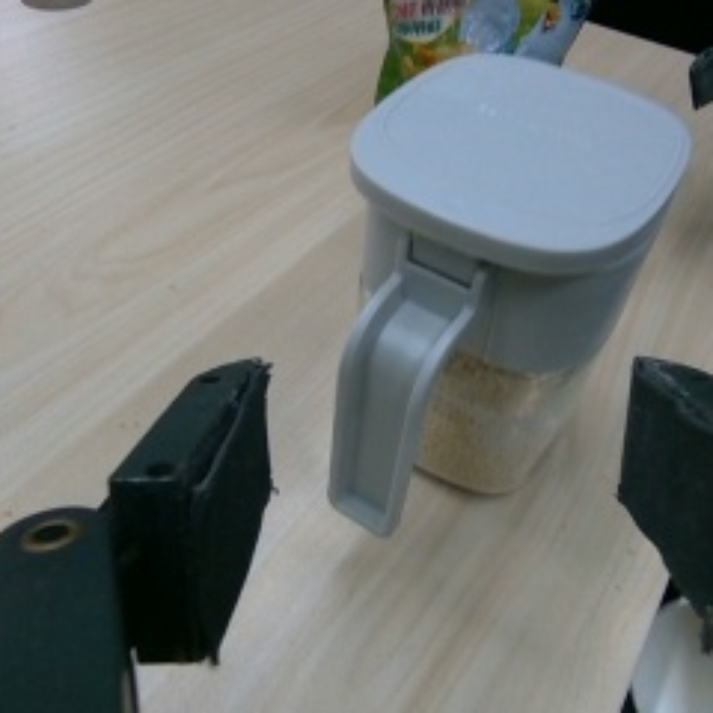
Determine the length of the container at pixel (518,161). Answer in centimetres.
Answer: About 14.4 centimetres
Does the container at pixel (518,161) measure wider than 10 centimetres across?
Answer: No
Give the depth of the container at pixel (518,161) relative to the camera. Answer in centimetres.
Answer: About 15.7 centimetres
